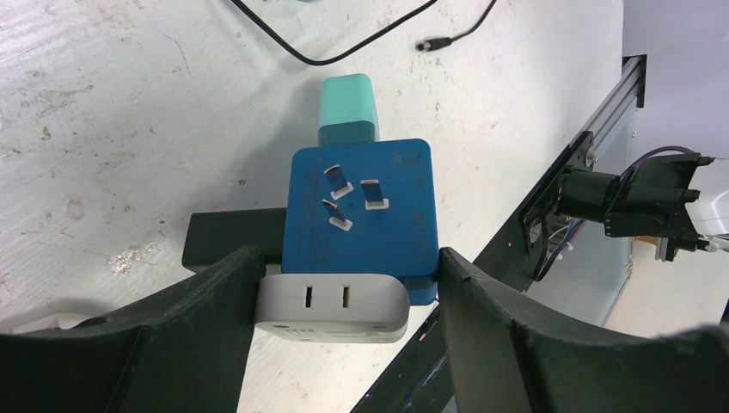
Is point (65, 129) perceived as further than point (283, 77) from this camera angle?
No

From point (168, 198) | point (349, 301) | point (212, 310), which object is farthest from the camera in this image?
point (168, 198)

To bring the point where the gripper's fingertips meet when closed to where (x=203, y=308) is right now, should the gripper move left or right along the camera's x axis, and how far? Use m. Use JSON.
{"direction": "left", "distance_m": 0.035}

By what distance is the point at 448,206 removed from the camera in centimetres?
34.2

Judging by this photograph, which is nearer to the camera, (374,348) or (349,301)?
(349,301)

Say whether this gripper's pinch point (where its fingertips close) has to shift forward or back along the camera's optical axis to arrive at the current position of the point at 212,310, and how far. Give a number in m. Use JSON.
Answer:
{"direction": "back", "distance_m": 0.050}

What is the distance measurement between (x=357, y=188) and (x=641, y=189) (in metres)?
0.385

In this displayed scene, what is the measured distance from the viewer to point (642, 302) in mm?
2298

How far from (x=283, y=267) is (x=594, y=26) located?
20.47 inches

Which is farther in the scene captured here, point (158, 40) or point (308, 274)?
point (158, 40)

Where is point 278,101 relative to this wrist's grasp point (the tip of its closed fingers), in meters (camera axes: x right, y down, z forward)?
(-0.042, -0.079, 0.062)

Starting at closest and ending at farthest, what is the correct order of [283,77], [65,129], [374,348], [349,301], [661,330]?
[349,301] < [65,129] < [283,77] < [374,348] < [661,330]

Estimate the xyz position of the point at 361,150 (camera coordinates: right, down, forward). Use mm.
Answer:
(0, -25, 154)

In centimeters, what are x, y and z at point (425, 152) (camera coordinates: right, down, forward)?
(2.5, -2.3, 15.0)

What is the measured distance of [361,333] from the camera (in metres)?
0.128

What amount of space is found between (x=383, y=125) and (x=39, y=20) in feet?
0.618

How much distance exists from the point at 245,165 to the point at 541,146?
365mm

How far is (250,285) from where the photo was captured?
0.430 feet

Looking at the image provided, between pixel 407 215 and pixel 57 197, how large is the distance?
0.147 m

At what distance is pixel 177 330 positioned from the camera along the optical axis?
0.082 metres

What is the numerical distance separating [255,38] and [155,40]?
0.049 metres

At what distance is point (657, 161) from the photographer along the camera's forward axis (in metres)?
0.395

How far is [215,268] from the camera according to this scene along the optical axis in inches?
4.53

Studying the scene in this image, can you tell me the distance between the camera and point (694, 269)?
2.310 metres

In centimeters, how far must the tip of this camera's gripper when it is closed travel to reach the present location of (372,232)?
1.6

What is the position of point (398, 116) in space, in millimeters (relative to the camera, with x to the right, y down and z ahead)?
(27, -70, 275)

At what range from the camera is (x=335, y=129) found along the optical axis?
0.555ft
